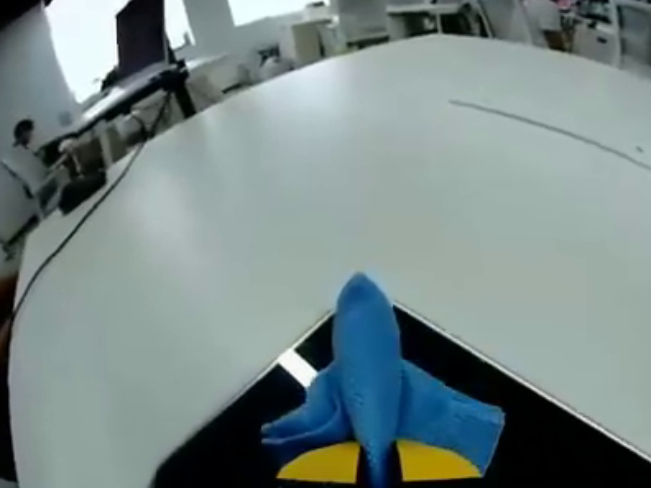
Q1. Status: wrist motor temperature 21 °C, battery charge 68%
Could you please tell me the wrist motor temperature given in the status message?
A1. 21 °C

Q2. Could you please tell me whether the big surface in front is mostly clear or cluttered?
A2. It is mostly clear.

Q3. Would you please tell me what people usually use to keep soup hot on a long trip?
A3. A thermos flask

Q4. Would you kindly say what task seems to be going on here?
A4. The task isn't clear, but the camera seems to be moving over a tabletop in a work room.

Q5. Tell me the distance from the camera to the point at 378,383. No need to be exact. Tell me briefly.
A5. Estimated at 11 centimeters.

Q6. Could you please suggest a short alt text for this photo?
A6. Blue and yellow plane-like shape above a white table

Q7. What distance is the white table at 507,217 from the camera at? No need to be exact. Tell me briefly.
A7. About 21 centimeters from the camera.

